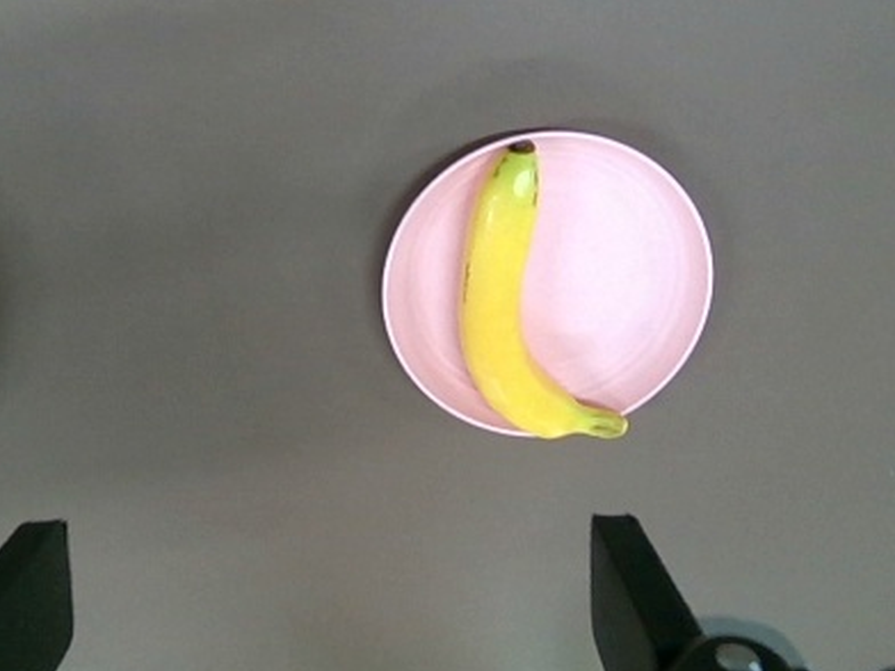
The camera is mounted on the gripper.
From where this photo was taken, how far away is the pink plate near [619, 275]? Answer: 22 in
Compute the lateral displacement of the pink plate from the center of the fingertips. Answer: right by 6 in
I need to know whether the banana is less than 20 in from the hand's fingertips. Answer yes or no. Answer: yes
